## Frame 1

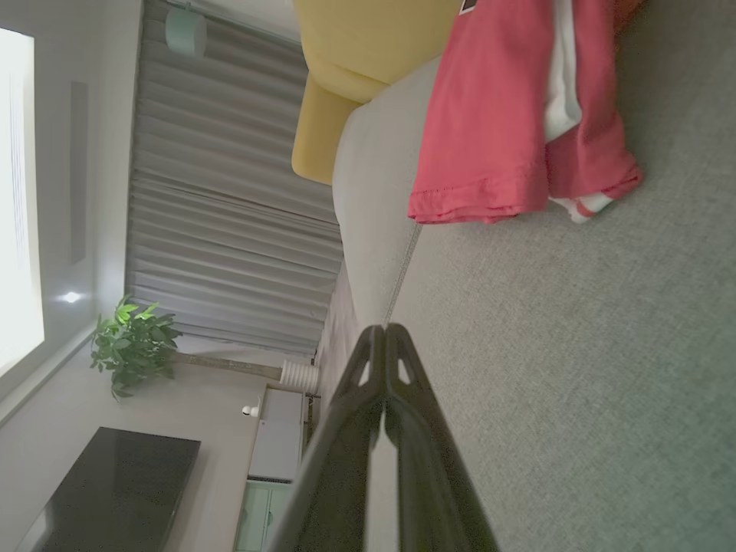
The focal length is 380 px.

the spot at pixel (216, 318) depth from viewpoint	4.14 meters
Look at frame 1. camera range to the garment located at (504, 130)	0.18 meters
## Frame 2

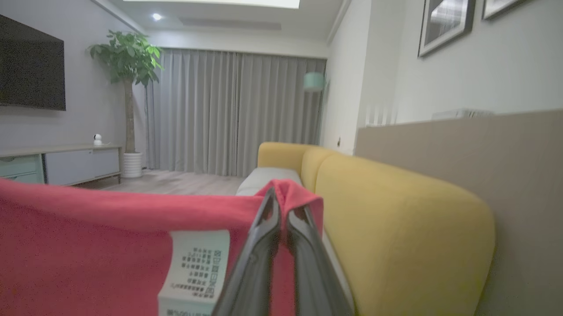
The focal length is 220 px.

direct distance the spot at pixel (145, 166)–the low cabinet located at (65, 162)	1.87 meters
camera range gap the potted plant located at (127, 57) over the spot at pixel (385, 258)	2.17 meters
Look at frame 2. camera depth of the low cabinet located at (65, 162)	1.98 meters
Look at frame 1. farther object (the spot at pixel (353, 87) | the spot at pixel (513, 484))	the spot at pixel (353, 87)
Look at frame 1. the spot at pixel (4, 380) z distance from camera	2.76 meters
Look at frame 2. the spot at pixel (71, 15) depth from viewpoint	2.17 meters
